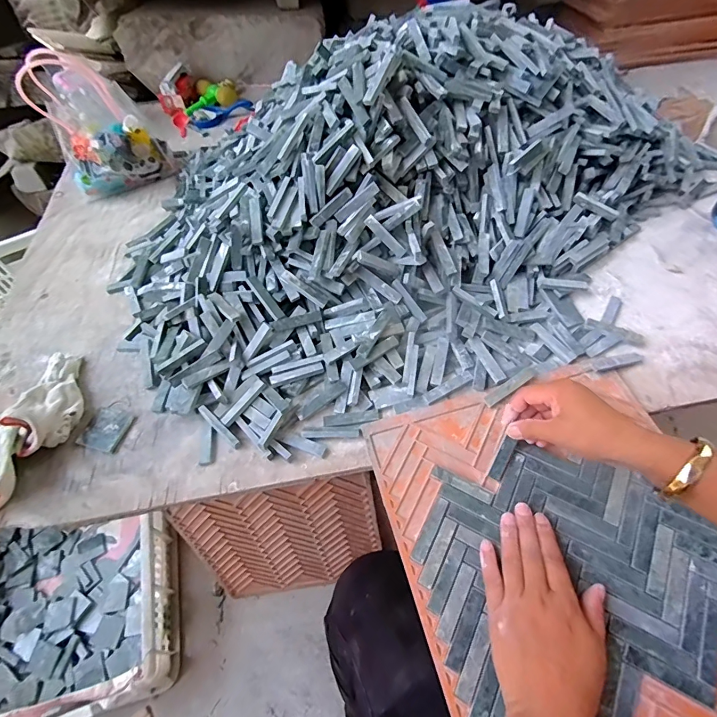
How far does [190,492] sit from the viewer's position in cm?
43.1

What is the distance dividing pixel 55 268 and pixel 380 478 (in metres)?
0.582

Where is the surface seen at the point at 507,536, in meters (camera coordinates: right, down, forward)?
(0.134, 0.160, 0.374)

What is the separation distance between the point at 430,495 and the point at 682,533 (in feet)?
0.733

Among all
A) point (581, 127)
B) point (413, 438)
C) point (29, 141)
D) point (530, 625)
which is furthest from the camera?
point (29, 141)

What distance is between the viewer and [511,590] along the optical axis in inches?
13.50

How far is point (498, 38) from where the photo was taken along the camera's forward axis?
52.9 centimetres

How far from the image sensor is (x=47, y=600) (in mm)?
673

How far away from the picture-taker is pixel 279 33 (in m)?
0.844

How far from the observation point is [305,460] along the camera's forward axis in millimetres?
447

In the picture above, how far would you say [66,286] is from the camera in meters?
0.597

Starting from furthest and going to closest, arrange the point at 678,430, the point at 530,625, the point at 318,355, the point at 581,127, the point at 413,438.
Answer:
the point at 678,430, the point at 581,127, the point at 318,355, the point at 413,438, the point at 530,625

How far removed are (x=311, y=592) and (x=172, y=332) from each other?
0.534 meters

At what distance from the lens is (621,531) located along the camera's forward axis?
37.7cm

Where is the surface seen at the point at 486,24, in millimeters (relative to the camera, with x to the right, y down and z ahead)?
(164, -429, 532)

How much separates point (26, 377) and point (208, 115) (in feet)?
2.028

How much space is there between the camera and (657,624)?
33.8 centimetres

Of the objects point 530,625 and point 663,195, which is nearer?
point 530,625

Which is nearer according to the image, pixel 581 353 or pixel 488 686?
pixel 488 686

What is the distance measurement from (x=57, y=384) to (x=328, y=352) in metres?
0.308

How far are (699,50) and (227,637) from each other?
1.447 metres

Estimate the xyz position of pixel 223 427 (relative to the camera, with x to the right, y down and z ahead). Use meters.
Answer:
(-0.148, 0.075, 0.454)

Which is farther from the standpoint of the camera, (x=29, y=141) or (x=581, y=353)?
(x=29, y=141)
